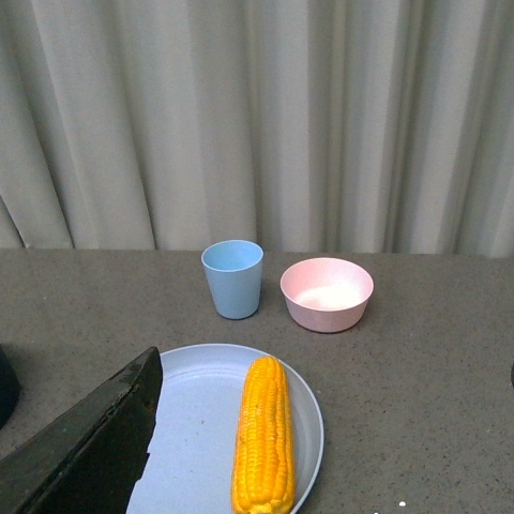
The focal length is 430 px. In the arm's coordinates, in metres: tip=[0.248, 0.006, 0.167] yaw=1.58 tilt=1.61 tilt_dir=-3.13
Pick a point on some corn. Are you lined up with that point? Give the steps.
Corn: at (263, 475)
Where the gripper would land, going straight down: below the image
Offset right in the image: about -0.036 m
Offset up in the image: about 0.124 m
Image right, in the arm's axes = (cos(yaw), sin(yaw)) = (cos(1.58), sin(1.58)) = (-0.009, 1.000)
Image up, in the arm's axes = (-sin(yaw), cos(yaw)) = (-1.000, -0.009)
Move = offset right * image right + offset up * image up = -0.036 * (-0.009, 1.000) + 0.124 * (-1.000, -0.009) = (-0.124, -0.037) m
Target = tip + move = (0.248, 0.006) + (-0.124, -0.037) = (0.124, -0.031) m
Distance to move = sqrt((-0.124)^2 + (-0.037)^2) = 0.129 m
Lined up (within 0.02 m)? 0.129 >= 0.02, so no
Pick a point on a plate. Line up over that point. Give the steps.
Plate: at (187, 473)
Where the gripper would land, going straight down: below the image
Offset right in the image: about -0.107 m
Offset up in the image: about 0.160 m
Image right, in the arm's axes = (cos(yaw), sin(yaw)) = (cos(1.58), sin(1.58)) = (-0.009, 1.000)
Image up, in the arm's axes = (-sin(yaw), cos(yaw)) = (-1.000, -0.009)
Move = offset right * image right + offset up * image up = -0.107 * (-0.009, 1.000) + 0.160 * (-1.000, -0.009) = (-0.159, -0.108) m
Target = tip + move = (0.248, 0.006) + (-0.159, -0.108) = (0.089, -0.102) m
Distance to move = sqrt((-0.159)^2 + (-0.108)^2) = 0.192 m
Already lined up (within 0.02 m)? 0.192 >= 0.02, so no
